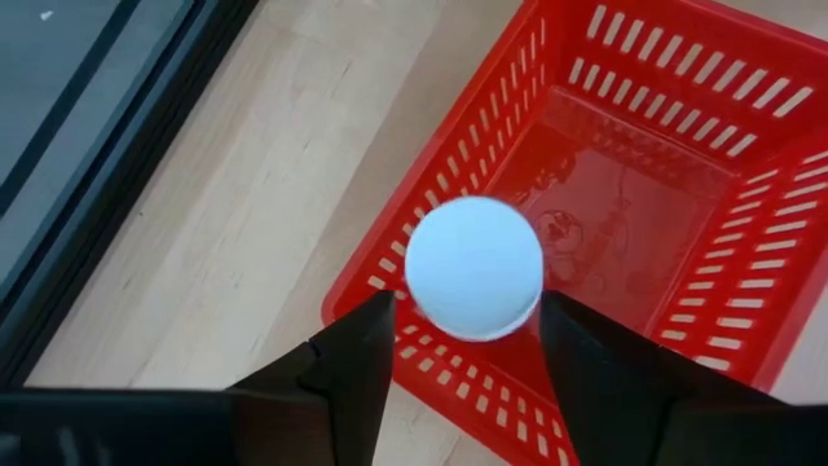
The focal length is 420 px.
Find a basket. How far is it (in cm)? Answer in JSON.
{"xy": [634, 123], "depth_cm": 18.0}
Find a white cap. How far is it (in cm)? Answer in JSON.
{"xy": [472, 253], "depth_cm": 8.8}
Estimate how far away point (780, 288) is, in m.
0.12
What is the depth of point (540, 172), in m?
0.18
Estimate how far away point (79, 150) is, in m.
0.20
